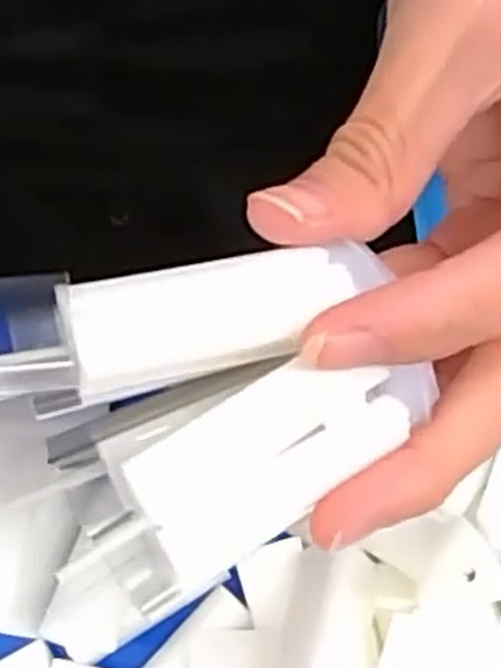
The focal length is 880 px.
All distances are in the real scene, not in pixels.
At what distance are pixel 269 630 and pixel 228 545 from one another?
8.3 cm

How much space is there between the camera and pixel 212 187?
30.0 cm

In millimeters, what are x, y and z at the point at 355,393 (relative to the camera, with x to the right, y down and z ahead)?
(17, 10, 144)

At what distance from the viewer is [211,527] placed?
13.9cm

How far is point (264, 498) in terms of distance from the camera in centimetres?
14.2

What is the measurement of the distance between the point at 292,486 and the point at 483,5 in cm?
8.3

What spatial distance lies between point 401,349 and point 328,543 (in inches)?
1.32

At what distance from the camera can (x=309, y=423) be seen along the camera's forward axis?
14.3 cm

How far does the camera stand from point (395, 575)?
0.21 m

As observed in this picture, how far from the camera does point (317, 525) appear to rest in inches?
5.63

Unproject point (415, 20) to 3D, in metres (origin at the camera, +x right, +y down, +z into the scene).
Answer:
(0.027, -0.051, 0.161)

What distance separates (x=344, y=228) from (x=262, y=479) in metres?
0.04

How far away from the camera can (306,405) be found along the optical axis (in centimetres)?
14.3

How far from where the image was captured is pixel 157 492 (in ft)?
0.44

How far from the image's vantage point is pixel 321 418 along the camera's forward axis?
5.65 inches

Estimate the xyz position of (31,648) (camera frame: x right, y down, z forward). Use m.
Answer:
(-0.058, 0.083, 0.223)
